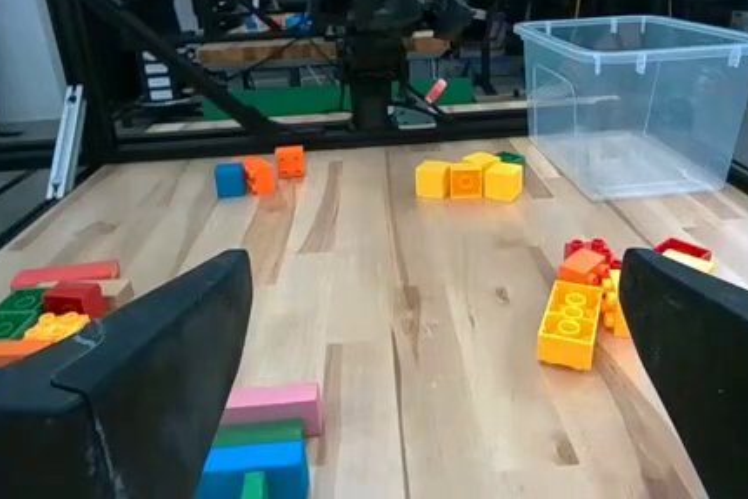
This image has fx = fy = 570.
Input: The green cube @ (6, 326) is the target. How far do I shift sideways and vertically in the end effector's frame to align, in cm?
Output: The in-plane displacement from the gripper axis to the green cube @ (6, 326) amounts to 27.2cm to the left and 16.5cm down.
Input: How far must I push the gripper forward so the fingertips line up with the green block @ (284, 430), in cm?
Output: Around 13.0cm to go.
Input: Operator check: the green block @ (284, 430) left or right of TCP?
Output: Going by the photo, left.
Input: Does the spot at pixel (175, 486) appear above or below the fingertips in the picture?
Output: In the picture, the spot at pixel (175, 486) is below the fingertips.
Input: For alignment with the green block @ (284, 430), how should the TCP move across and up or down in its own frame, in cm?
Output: The alignment correction needed for the green block @ (284, 430) in gripper coordinates is 6.8cm to the left and 16.4cm down.
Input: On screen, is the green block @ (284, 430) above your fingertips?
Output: No.
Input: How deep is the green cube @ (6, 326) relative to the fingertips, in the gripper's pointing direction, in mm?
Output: That'd be 221mm.
